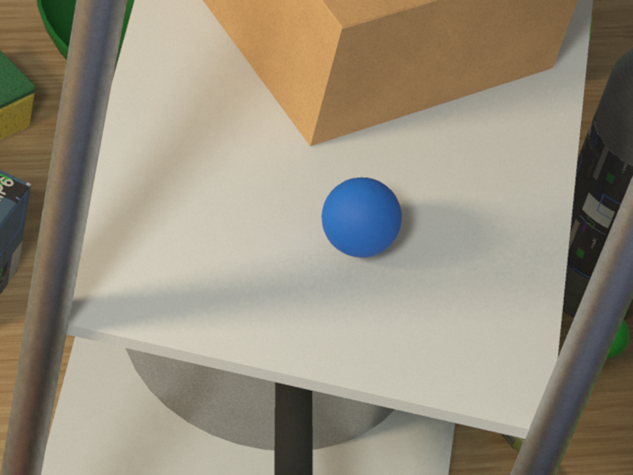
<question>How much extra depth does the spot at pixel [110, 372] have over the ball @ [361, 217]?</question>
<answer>approx. 0.36 m</answer>
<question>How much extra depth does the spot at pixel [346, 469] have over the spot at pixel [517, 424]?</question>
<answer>approx. 0.36 m</answer>
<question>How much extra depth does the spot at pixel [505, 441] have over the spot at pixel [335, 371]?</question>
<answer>approx. 0.41 m</answer>
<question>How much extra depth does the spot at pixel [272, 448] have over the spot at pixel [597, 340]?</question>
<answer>approx. 0.43 m</answer>
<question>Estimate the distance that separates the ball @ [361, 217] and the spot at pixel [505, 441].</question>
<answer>approx. 0.42 m</answer>
